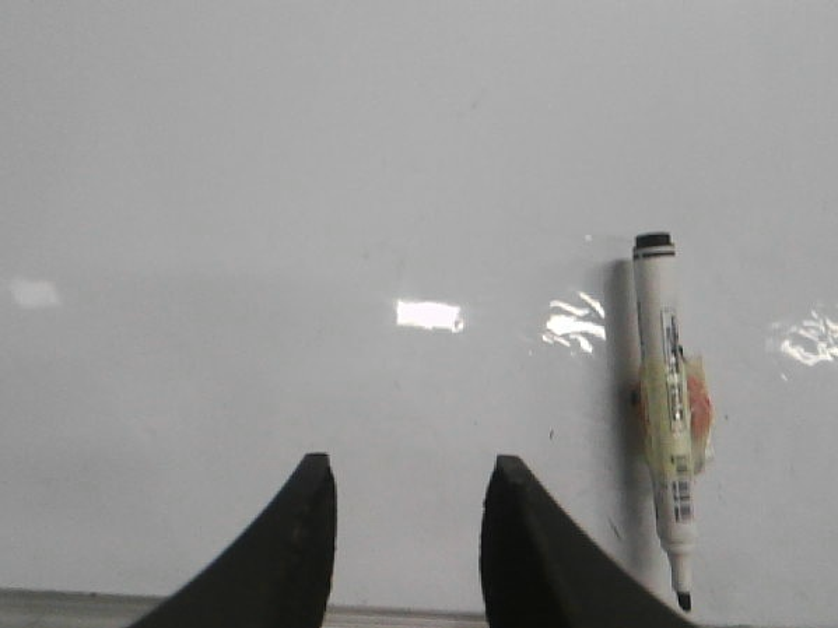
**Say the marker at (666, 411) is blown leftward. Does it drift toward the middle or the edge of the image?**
the middle

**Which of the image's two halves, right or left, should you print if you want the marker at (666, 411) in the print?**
right

